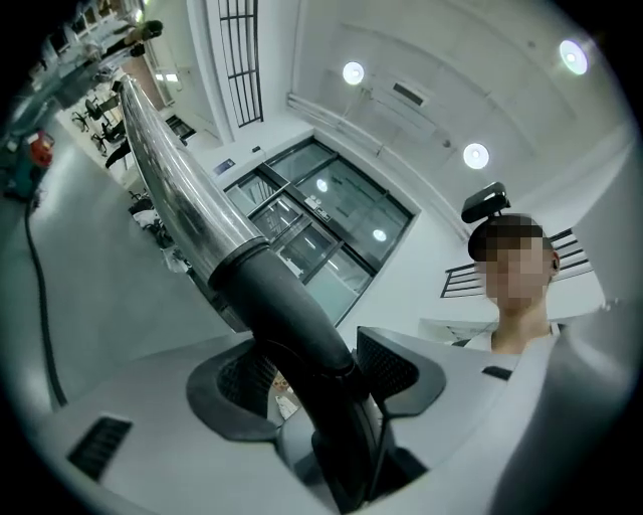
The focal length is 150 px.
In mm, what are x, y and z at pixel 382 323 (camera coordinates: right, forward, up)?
(1132, 2495, -1232)

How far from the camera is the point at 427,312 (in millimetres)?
2624

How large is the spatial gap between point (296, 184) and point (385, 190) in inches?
88.29

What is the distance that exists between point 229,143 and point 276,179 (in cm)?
162.2

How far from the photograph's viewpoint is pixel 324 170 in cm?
355.0

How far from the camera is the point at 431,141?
242.0cm

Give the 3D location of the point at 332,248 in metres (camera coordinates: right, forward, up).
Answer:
(0.245, 2.978, 0.126)

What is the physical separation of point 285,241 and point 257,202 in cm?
112.6

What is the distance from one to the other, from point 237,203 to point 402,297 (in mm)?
3862

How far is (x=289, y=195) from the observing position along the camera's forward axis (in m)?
3.067

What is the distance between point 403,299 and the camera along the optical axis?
8.651ft

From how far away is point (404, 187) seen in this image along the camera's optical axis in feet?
10.814

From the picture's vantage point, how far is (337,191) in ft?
11.398

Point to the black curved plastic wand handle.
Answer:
(292, 312)

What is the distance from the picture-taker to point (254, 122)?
10.075ft
